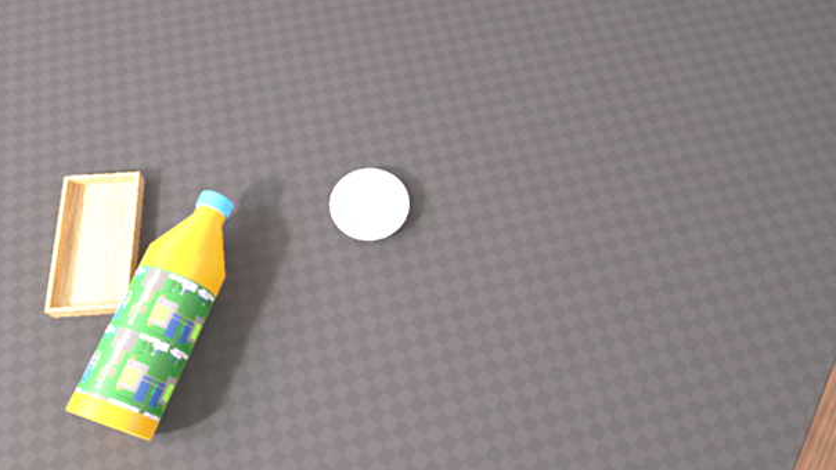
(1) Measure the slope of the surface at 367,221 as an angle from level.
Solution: about 0°
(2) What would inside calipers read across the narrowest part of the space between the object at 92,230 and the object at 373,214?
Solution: about 182 millimeters
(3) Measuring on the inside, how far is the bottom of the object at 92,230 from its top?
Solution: about 14 millimeters
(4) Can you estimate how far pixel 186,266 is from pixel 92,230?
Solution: about 144 millimeters
